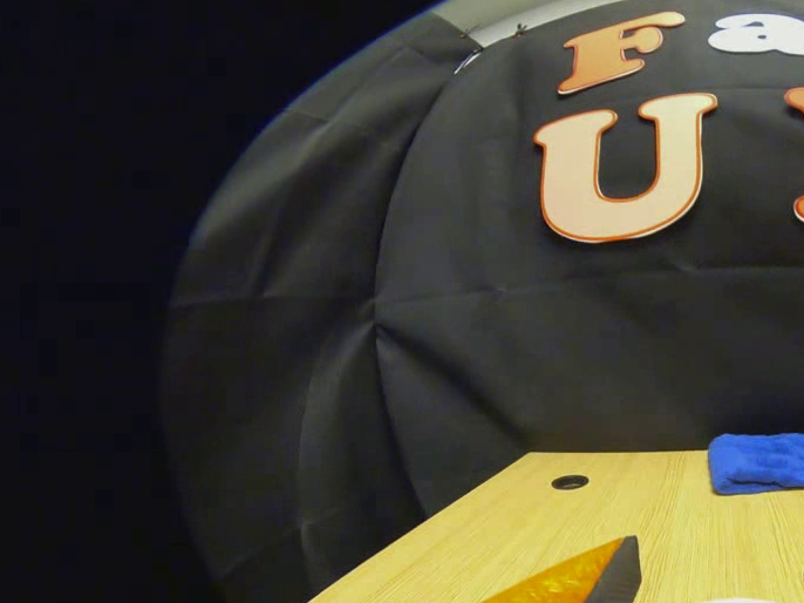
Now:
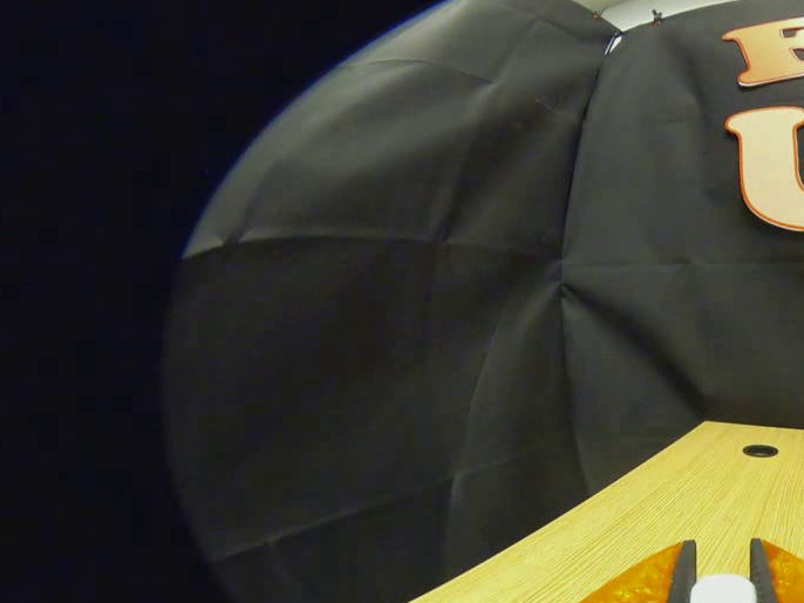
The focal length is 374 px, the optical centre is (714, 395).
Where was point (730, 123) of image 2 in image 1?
[539, 135]
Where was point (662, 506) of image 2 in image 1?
[452, 549]
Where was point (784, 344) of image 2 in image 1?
[587, 365]
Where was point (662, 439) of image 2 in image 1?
[489, 474]
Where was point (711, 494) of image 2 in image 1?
[503, 534]
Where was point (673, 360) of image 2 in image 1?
[482, 392]
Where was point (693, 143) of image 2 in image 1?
[503, 160]
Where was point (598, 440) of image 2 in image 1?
[433, 480]
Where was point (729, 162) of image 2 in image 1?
[533, 176]
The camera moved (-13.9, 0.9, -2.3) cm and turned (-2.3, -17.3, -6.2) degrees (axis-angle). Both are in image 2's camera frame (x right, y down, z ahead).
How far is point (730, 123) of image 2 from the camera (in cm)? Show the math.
Match in image 1: (539, 135)
Lens distortion: too large to triangulate
Depth ≈ 52.7 cm
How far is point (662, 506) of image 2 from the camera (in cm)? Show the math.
Match in image 1: (452, 549)
Lens distortion: too large to triangulate
Depth ≈ 39.8 cm
